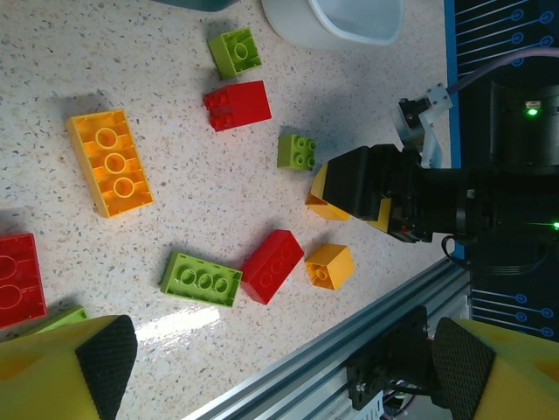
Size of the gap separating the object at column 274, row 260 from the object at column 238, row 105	4 inches
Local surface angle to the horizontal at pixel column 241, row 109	1°
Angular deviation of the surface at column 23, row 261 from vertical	81°
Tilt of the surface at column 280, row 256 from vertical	88°
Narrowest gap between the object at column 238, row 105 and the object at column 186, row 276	4 inches
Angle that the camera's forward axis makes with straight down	42°
